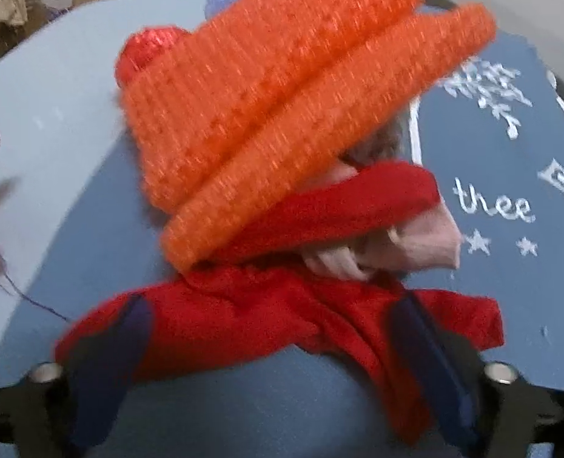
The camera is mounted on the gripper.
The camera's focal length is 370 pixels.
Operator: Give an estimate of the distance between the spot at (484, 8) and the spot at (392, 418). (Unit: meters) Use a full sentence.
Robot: Measured in 3D, the distance from the spot at (484, 8) to the spot at (392, 418) is 0.135 m.
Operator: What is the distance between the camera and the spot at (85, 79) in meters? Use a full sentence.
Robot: In this image, the depth of the spot at (85, 79) is roughly 0.253 m.
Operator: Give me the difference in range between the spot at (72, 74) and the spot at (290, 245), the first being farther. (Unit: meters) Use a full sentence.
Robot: From the camera, the spot at (72, 74) is more distant than the spot at (290, 245) by 0.148 m.
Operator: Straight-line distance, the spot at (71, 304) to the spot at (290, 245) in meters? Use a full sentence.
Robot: The direct distance between the spot at (71, 304) and the spot at (290, 245) works out to 0.097 m.
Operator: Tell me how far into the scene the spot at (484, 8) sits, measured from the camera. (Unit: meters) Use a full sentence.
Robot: Along the camera's viewing axis, the spot at (484, 8) is 0.091 m out.
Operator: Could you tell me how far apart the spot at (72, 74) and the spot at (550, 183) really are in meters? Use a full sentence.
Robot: The real-world distance between the spot at (72, 74) and the spot at (550, 183) is approximately 0.365 m.
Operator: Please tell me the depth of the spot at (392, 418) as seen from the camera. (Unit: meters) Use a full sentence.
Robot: Looking through the camera, the spot at (392, 418) is about 0.104 m away.
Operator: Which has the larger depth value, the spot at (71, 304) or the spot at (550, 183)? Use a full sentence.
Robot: Looking at the spot at (71, 304) and the spot at (550, 183), the one further back is the spot at (550, 183).
